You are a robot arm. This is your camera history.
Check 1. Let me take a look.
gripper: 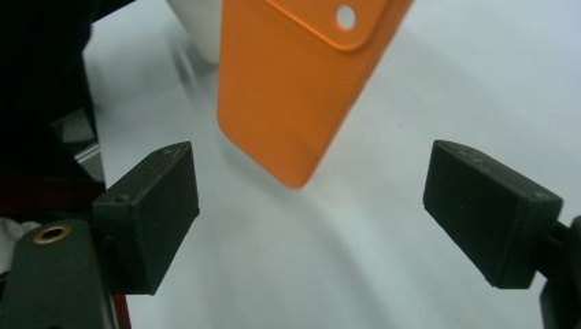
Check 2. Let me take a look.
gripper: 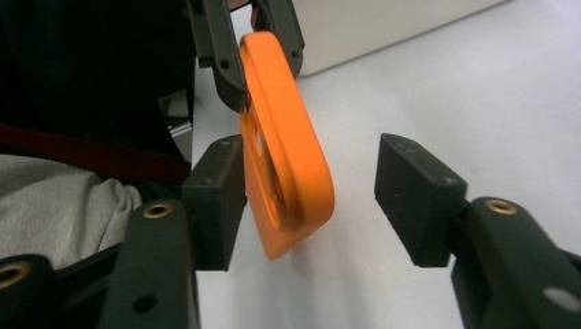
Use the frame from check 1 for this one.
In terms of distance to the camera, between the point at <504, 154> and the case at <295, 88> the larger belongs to the point at <504, 154>.
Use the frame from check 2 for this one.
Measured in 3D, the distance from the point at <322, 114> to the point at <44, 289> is 27.5 cm.
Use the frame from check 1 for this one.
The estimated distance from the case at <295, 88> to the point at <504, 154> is 17.1 cm.
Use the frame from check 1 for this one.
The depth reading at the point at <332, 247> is 20.4 cm.
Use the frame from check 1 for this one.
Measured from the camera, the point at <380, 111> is 25.2 cm away.
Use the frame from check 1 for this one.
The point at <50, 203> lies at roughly 34.0 cm from the camera.
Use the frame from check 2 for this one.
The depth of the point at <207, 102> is 38.6 cm.
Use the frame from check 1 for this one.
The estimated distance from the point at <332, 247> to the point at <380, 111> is 12.2 cm.
